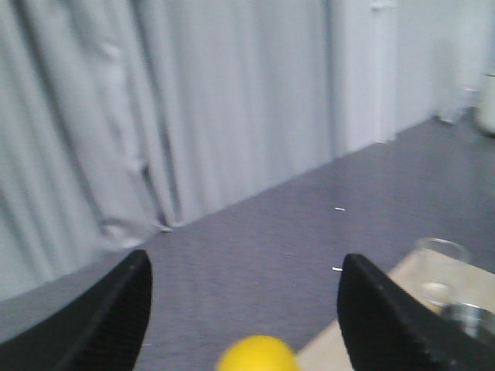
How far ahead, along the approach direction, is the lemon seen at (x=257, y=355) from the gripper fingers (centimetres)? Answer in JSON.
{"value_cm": 13.9}
